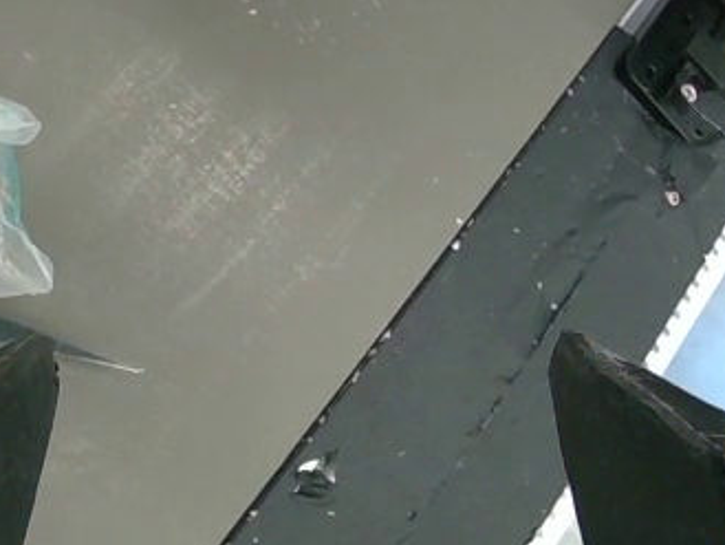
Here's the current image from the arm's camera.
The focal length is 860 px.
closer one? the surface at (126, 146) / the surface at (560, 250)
surface at (126, 146)
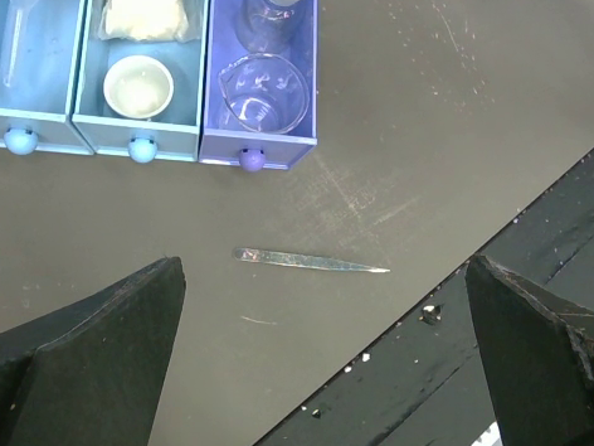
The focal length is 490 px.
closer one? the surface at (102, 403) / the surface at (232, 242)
surface at (102, 403)
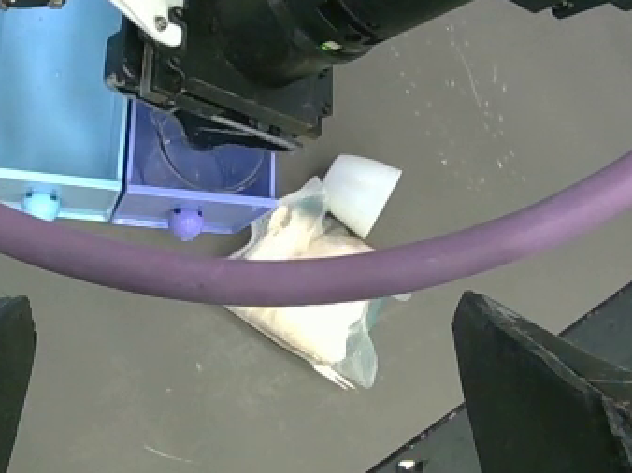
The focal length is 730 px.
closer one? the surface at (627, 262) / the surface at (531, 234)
surface at (531, 234)
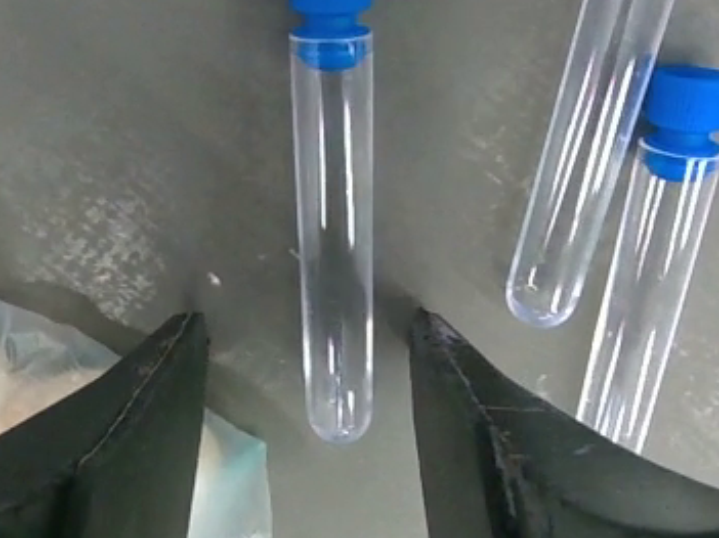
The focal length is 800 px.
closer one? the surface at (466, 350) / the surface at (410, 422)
surface at (466, 350)
